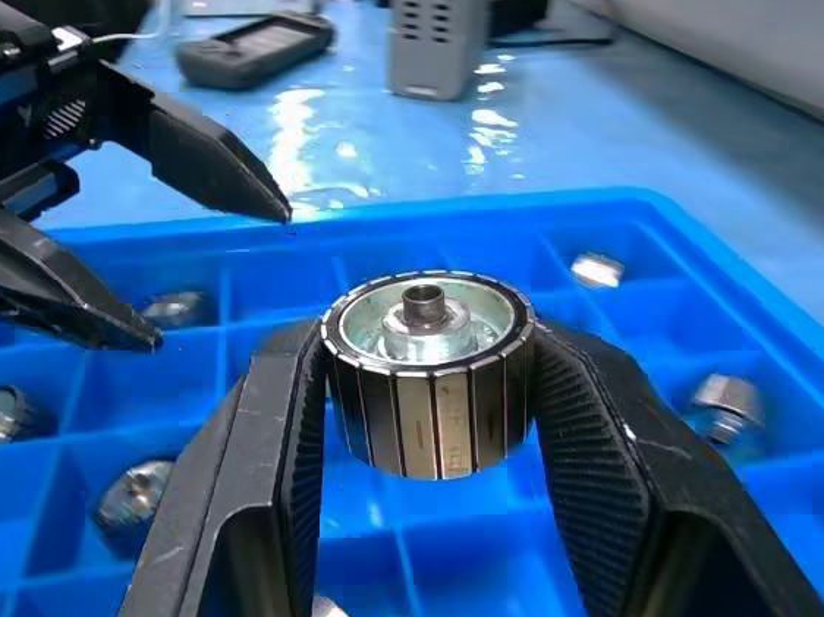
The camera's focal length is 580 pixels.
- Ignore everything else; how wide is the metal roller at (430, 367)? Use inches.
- 1.2in
